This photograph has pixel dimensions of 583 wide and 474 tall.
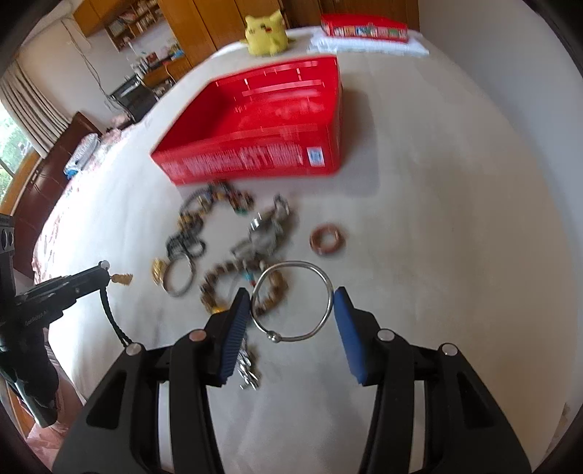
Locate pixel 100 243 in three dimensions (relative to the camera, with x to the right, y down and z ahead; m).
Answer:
(-0.359, 0.009, 0.304)

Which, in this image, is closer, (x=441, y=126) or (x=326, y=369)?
(x=326, y=369)

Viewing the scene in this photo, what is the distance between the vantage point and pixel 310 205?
0.229 meters

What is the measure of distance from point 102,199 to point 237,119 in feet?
1.205

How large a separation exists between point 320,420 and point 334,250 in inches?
5.93

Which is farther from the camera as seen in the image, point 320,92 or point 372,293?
point 320,92

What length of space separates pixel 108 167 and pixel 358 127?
644 millimetres

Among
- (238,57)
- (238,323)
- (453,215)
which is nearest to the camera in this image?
(238,323)

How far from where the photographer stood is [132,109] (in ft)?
5.487

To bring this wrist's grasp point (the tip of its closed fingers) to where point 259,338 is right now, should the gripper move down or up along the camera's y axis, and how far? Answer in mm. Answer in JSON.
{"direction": "down", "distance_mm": 50}

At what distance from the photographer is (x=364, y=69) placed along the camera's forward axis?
1.185ft

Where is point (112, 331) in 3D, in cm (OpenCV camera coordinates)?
(-25.0, 12.8, 21.4)

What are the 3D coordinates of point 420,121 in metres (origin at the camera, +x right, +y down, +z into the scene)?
(0.187, -0.172, 0.255)

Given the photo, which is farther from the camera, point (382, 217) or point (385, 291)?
point (382, 217)

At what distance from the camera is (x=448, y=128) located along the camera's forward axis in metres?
0.241

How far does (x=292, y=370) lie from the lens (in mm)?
162

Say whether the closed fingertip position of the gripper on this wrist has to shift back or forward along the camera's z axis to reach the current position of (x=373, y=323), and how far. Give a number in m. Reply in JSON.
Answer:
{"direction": "back", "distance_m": 0.044}

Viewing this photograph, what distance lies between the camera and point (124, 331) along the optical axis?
21.0cm

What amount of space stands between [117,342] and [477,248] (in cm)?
43.8

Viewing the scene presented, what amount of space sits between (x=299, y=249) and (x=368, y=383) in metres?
0.154

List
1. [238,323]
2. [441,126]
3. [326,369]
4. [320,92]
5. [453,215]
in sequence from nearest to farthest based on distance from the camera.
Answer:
1. [238,323]
2. [326,369]
3. [453,215]
4. [441,126]
5. [320,92]

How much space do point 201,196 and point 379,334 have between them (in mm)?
271

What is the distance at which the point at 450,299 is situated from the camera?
0.507 feet

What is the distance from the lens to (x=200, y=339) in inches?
2.86

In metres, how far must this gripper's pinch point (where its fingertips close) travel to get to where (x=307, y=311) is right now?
0.060

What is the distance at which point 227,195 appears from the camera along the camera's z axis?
253mm

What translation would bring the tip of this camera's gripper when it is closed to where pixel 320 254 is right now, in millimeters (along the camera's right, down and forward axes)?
(24, -22, 73)
